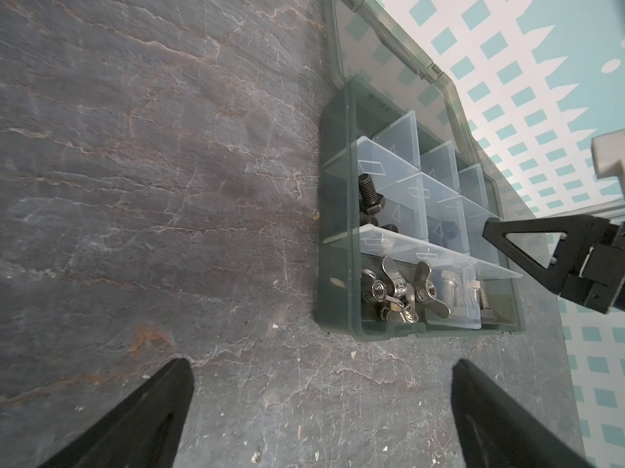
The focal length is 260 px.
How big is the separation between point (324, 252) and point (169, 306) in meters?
0.110

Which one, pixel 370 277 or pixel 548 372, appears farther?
pixel 548 372

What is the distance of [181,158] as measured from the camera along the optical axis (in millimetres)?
169

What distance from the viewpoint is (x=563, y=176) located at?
23.41 inches

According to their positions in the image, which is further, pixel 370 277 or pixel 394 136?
pixel 394 136

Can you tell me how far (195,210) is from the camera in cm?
16.8

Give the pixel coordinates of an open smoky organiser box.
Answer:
(338, 226)

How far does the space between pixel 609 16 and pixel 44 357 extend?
0.675 m

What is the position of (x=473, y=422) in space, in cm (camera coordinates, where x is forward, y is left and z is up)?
(7.8, -4.8, -5.2)

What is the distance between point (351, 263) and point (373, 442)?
0.145 metres

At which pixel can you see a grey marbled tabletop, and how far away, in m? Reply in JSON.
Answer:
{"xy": [121, 182], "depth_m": 0.147}

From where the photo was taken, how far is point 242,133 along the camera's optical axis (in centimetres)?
20.0

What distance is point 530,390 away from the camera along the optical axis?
0.414 meters

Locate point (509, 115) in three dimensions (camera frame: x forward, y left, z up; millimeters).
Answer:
(499, -389, 219)

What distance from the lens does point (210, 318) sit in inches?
6.32

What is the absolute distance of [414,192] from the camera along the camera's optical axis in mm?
231

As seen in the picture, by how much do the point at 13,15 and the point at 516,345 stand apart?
2.051ft

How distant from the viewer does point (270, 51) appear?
233 mm

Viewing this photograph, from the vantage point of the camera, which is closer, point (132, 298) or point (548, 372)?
point (132, 298)
